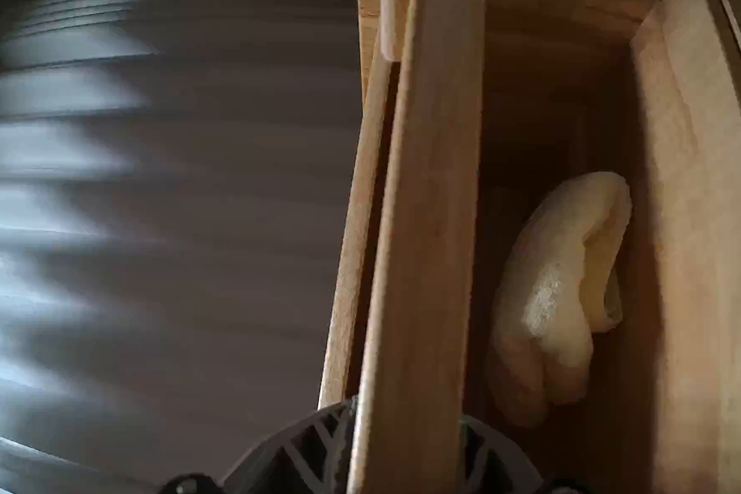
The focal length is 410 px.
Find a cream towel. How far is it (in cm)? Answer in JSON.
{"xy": [554, 299], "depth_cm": 26.2}
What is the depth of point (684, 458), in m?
0.215
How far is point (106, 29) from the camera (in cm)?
124.7
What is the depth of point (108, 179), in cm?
119.5
